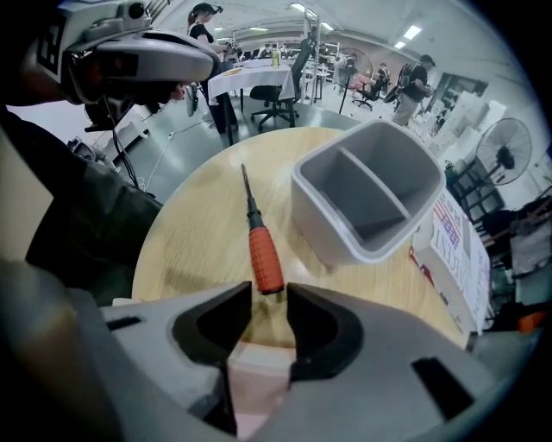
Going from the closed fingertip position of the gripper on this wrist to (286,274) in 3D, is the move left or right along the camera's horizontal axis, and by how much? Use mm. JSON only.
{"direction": "right", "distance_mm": 25}

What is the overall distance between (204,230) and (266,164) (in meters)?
0.13

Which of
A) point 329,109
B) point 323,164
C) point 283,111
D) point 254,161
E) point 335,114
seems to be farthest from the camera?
point 329,109

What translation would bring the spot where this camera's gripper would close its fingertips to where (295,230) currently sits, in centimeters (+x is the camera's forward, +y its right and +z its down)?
(3.6, 3.6, -4.2)

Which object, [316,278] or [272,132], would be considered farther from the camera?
[272,132]

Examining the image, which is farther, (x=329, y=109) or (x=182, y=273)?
(x=329, y=109)

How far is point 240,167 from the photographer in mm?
185

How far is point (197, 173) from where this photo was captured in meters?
0.18

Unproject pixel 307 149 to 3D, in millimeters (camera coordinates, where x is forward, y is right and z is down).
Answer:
(201, 65, -120)

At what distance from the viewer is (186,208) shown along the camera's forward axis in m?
0.16

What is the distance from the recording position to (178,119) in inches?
76.43

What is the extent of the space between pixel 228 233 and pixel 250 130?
5.861ft

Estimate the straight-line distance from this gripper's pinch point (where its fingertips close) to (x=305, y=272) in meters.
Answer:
0.05

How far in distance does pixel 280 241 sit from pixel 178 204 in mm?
149

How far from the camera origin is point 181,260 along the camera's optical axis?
0.13 m

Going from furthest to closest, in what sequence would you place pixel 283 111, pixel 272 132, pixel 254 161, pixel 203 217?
pixel 283 111 > pixel 272 132 > pixel 254 161 > pixel 203 217

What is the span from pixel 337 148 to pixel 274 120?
2.00 m

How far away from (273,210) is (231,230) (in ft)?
0.18

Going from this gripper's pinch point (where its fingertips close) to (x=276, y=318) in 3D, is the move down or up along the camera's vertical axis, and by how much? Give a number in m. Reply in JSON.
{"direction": "down", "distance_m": 0.040}

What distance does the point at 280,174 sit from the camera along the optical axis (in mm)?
178

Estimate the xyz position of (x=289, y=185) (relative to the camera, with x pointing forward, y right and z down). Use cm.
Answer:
(17.0, 2.7, -4.7)

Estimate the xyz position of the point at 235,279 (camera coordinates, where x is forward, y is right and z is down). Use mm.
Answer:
(122, -35, 60)

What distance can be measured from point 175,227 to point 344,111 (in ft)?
11.96

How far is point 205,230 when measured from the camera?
145mm

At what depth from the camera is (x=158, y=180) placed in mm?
1258

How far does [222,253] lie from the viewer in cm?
13.3

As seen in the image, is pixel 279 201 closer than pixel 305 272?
No
